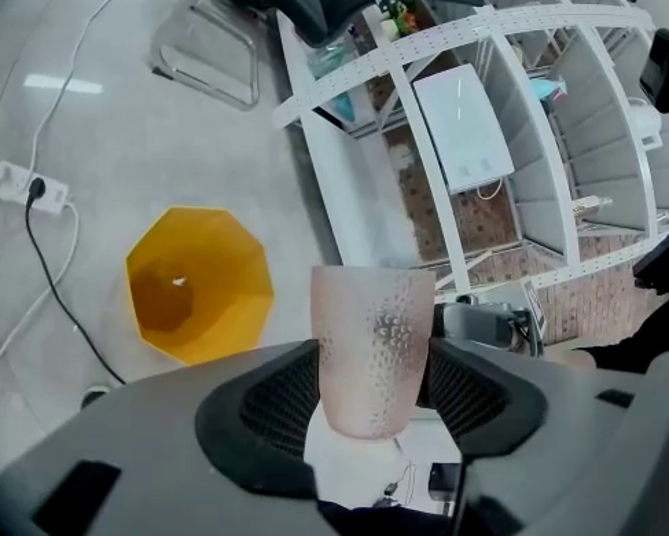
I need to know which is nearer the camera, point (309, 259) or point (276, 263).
point (276, 263)
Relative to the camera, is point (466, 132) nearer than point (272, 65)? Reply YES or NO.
YES.
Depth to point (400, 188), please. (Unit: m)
1.338
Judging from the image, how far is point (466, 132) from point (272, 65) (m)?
1.148
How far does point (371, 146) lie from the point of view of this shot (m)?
1.324
